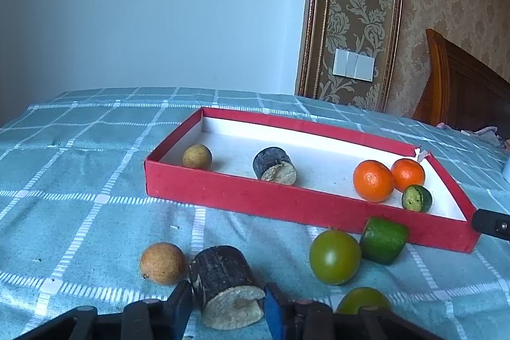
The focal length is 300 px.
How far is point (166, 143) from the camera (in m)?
0.282
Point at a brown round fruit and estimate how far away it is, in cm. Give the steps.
Pixel: (162, 261)
Edges: (142, 254), (183, 271)
Apparent size = √((183 - 142)² + (271 - 254)²) = 44 px
Actual size ≈ 2.6 cm
Depth = focal length · actual size / apparent size = 300 · 2.6 / 44 = 17.7 cm
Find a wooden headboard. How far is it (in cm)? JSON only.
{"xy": [464, 95], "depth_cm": 101.8}
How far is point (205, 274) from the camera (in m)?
0.155
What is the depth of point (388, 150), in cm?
37.1
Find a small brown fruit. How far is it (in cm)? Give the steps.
Pixel: (198, 156)
Edges: (182, 154), (212, 158)
Apparent size = √((212 - 182)² + (158 - 154)²) = 30 px
Actual size ≈ 2.8 cm
Depth = focal length · actual size / apparent size = 300 · 2.8 / 30 = 28.0 cm
